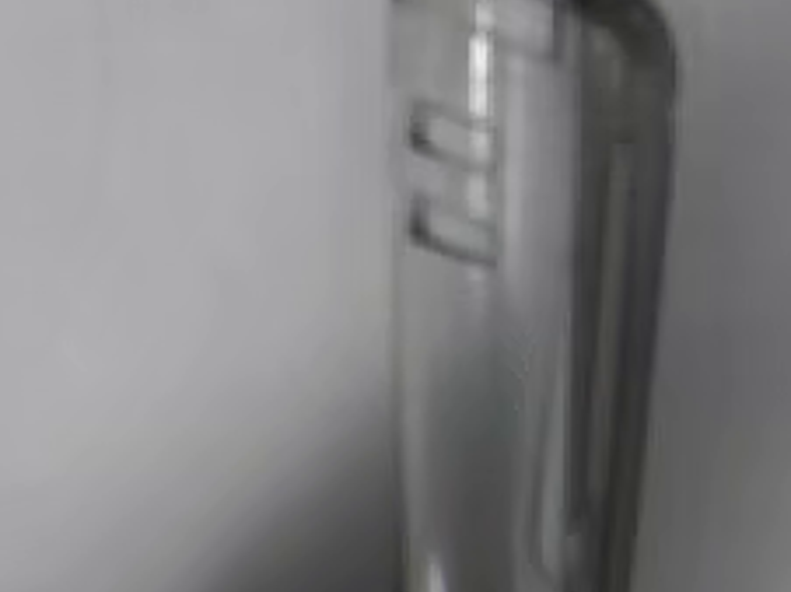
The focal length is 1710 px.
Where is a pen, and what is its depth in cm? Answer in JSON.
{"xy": [533, 57], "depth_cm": 9.4}
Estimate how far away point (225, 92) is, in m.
0.095
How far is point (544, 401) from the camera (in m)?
0.101
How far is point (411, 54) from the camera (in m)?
0.095
